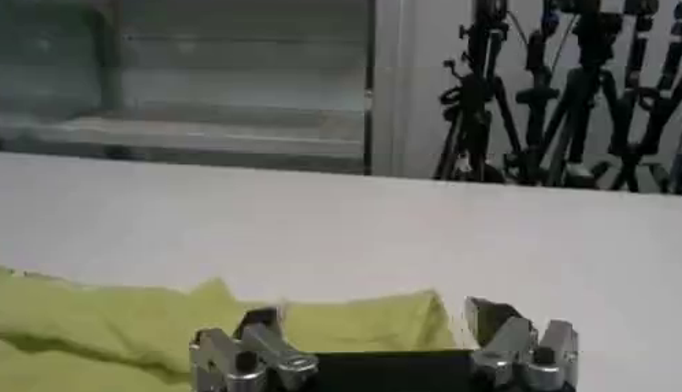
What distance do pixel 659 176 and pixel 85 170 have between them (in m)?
1.34

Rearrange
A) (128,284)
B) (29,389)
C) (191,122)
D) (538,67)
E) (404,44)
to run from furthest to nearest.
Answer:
1. (404,44)
2. (191,122)
3. (538,67)
4. (128,284)
5. (29,389)

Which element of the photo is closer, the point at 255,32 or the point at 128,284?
the point at 128,284

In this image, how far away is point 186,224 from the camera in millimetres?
481

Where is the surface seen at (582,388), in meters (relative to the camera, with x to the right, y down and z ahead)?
(0.141, 0.112, 0.249)

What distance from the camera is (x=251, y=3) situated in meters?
1.40

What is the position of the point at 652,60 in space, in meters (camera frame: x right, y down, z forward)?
(0.929, -0.403, 1.304)

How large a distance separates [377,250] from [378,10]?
0.62 metres

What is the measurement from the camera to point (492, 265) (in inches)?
15.35

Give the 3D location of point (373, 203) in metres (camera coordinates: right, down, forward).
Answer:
(0.039, 0.009, 0.536)

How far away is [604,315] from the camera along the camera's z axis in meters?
0.32

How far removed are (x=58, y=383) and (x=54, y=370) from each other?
1.2 cm

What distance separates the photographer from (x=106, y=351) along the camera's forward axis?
0.29 meters

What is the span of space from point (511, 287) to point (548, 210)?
197 mm

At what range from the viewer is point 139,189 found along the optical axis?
23.10 inches

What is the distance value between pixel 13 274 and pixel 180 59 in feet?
4.12

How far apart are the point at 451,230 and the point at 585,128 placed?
873 millimetres

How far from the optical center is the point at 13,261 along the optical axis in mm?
408

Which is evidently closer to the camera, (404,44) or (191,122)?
(191,122)

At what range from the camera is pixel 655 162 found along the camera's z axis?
1.25 m

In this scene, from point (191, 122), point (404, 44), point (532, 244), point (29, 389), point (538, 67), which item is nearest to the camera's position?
point (29, 389)

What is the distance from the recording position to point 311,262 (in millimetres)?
399
